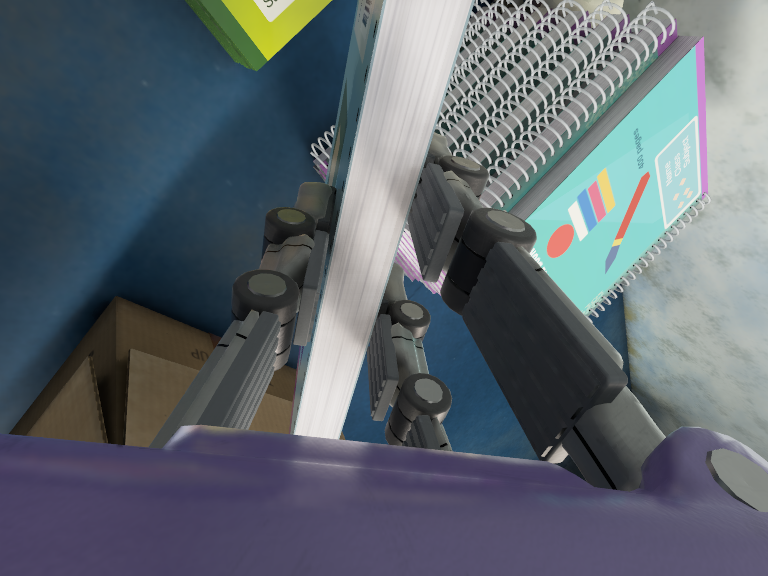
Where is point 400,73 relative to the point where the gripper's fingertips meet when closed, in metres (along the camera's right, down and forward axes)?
(0.013, -0.036, -0.044)

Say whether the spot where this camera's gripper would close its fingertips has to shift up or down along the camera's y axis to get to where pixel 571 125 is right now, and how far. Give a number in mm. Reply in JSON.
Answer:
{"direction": "up", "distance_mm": 118}

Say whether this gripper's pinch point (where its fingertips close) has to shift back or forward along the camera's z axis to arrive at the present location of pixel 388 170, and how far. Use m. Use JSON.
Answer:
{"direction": "back", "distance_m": 0.030}

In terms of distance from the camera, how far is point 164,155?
42.1cm

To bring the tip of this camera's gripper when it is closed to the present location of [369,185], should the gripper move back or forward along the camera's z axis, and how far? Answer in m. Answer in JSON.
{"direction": "back", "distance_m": 0.028}

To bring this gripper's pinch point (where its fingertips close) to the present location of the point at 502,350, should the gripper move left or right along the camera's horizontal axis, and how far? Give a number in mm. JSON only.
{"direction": "right", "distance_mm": 31}

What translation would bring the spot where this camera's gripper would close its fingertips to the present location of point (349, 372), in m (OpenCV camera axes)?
(-0.004, 0.049, 0.015)

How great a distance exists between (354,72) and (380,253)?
7.9cm

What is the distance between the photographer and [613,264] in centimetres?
43.7

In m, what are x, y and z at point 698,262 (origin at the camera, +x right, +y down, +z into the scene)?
(0.569, -0.046, 0.756)

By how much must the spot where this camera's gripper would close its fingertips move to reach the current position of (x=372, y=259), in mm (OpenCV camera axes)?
(5, 7, -14)

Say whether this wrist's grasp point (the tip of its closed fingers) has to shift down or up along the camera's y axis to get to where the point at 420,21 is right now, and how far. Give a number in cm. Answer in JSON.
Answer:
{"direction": "up", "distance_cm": 4.5}

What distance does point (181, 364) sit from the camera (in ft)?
1.441

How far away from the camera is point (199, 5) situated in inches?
12.70

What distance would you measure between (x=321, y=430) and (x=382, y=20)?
15.2 cm

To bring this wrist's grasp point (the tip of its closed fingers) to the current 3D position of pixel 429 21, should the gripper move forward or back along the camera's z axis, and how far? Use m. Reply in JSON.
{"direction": "back", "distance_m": 0.050}

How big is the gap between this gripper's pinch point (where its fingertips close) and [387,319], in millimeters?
29

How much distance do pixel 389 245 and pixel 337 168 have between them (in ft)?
0.195

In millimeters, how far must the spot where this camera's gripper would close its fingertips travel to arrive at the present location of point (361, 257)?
16

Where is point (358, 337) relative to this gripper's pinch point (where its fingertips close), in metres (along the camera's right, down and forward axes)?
(0.000, 0.034, 0.005)
